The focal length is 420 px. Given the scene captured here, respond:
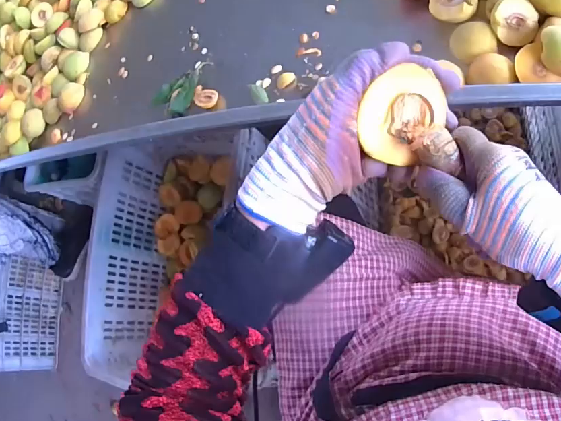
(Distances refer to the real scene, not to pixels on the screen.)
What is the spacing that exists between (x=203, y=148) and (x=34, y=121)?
0.38 metres

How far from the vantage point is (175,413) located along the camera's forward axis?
244mm

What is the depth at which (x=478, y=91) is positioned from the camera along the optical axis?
1.220 ft

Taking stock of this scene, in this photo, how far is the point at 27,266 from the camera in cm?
110.1

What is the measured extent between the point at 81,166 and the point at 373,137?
2.688 ft

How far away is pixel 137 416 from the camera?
24.0 cm

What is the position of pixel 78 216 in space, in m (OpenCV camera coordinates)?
(-0.644, 0.021, 1.199)

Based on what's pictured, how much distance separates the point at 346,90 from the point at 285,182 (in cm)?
7.0

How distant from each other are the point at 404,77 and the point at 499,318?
22.8cm

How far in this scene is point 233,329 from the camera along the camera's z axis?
27.4 cm

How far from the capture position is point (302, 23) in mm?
543

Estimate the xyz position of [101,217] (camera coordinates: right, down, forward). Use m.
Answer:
(-0.387, 0.015, 0.834)

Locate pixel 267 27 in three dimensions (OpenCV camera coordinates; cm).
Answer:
(-3.0, -26.7, 57.4)

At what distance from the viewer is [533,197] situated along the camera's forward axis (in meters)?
0.21

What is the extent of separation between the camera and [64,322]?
1182 millimetres

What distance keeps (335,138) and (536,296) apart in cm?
18.5

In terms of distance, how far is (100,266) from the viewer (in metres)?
0.82
